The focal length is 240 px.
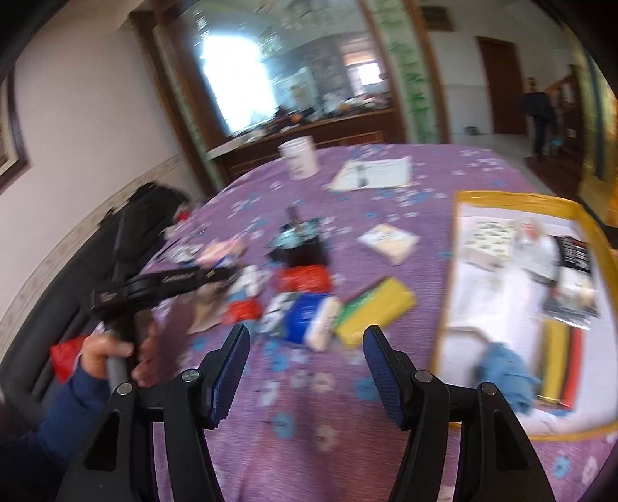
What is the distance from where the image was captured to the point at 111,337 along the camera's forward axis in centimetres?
16.1

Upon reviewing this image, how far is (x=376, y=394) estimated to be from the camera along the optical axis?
0.539ft

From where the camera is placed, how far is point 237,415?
180 millimetres

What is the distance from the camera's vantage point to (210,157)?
55.91 inches

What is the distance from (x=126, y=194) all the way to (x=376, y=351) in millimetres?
1804

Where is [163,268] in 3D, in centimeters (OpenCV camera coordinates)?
(-31.8, 0.3, 46.6)

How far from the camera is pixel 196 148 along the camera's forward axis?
5.065 feet

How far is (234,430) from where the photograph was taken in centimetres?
16.7

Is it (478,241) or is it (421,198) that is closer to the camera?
(478,241)

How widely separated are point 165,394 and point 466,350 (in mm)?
212

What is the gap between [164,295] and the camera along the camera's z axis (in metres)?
0.196

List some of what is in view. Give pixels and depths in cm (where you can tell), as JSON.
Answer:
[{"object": "tray", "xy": [514, 197]}, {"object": "yellow sponge", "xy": [375, 309], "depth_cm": 21.2}]

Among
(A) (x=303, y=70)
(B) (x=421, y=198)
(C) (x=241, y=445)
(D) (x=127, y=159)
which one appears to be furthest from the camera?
(D) (x=127, y=159)

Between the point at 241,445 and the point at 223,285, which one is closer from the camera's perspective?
the point at 241,445

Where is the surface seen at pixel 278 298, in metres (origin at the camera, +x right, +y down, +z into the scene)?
(-0.028, 0.034, 0.254)

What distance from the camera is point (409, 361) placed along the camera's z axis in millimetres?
83

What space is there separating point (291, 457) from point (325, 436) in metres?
0.033

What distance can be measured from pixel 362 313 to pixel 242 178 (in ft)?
2.210
